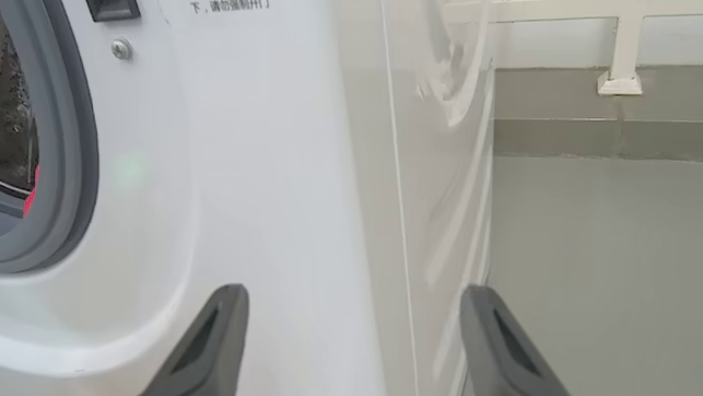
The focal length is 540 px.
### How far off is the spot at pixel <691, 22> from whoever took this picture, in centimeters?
Depth: 95.3 cm.

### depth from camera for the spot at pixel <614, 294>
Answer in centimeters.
The spot at pixel <614, 294> sits about 64.7 cm away.

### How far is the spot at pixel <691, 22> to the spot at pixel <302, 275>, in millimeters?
Straight line: 1008 mm.

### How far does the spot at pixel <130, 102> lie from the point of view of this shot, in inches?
9.0 in or so.

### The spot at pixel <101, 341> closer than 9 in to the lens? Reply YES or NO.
NO

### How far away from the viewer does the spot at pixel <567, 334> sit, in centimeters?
Estimated at 60.9 cm.

